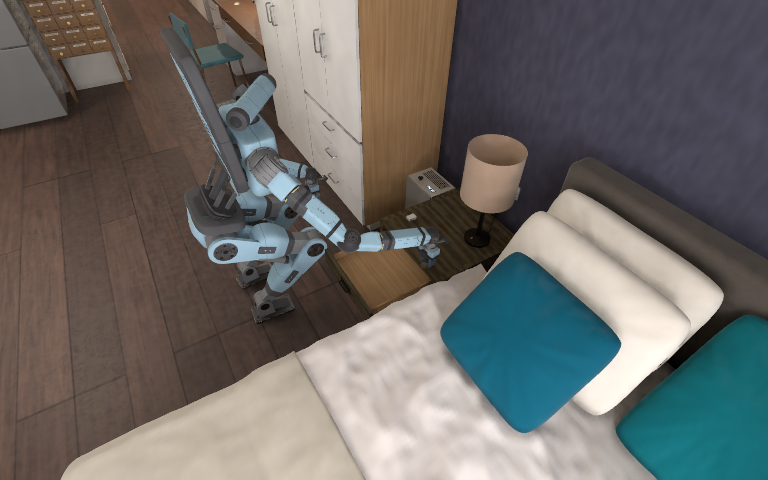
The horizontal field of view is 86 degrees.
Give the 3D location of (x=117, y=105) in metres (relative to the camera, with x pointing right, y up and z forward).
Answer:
(-2.697, 1.361, 4.205)

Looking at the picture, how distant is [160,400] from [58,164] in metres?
2.574

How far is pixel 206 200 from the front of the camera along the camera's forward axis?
1.898 metres

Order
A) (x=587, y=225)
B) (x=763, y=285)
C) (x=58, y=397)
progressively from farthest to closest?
(x=58, y=397), (x=587, y=225), (x=763, y=285)

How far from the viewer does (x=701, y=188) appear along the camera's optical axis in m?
1.476

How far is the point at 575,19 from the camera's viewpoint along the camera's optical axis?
1.653 m

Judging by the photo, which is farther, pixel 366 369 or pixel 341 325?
pixel 341 325

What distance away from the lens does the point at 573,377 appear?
122.8cm

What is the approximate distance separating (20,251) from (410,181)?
8.556 ft

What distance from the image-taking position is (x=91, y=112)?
4096 mm

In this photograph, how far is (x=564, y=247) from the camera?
1.448 m

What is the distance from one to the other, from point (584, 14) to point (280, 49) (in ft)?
6.954

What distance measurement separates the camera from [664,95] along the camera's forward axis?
4.828 feet

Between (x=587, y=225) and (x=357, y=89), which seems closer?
(x=587, y=225)

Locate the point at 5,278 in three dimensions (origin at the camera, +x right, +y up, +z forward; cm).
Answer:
(-234.6, -23.9, 257.6)

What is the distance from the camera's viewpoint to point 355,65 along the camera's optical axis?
6.852 feet

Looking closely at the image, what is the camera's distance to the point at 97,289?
2.520 m

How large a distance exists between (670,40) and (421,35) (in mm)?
1157

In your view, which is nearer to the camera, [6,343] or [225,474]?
[225,474]

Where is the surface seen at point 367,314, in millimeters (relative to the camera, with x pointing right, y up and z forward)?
(-77, -347, 1935)

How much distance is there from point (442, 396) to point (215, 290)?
65.97 inches

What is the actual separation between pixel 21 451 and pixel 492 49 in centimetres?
289.2

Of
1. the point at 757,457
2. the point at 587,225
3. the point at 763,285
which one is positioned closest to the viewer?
the point at 757,457
